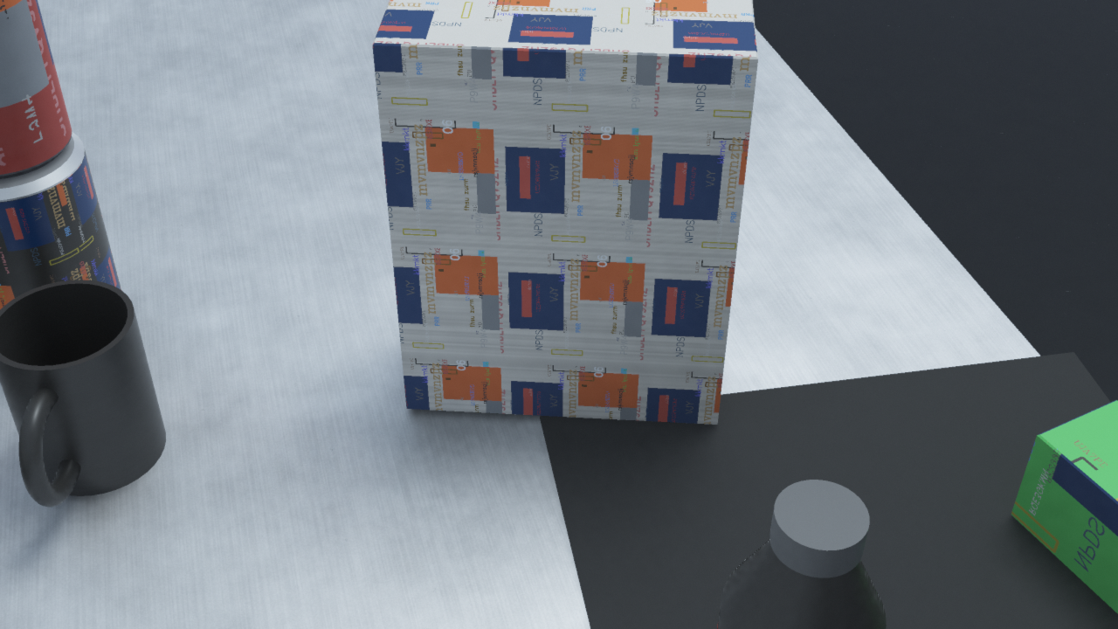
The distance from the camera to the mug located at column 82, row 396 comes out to 60 cm.
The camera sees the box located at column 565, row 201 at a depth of 59 cm.
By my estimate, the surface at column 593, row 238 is 61 cm from the camera.
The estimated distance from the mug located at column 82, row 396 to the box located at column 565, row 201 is 24 cm.
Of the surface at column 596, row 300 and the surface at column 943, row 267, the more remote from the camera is the surface at column 943, row 267.
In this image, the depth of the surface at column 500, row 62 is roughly 55 cm.
